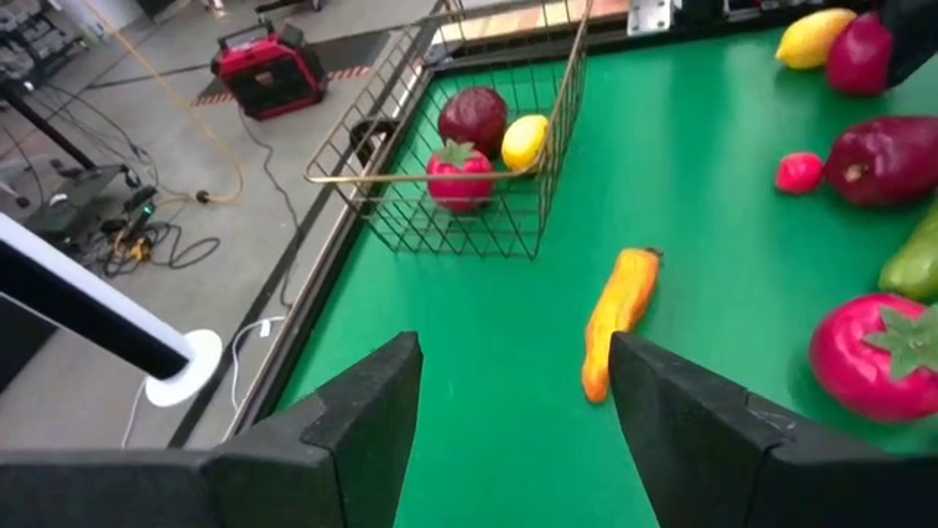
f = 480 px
Where does the red tomato-like fruit at (871,357) sit relative to the end effector, in its frame, along all three axes?

right: 8.0 in; down: 3.0 in; forward: 5.0 in

How much do the fingers need to go left or right to get in line with the orange carrot?

right: 3.7 in

What's the planar correction from the current tool axis to the lemon at (522,140)?

right: 1.5 in; up: 0.5 in

Still short of the lemon at (522,140) after the jaws advance 30 in straight ahead? (Y/N)

N

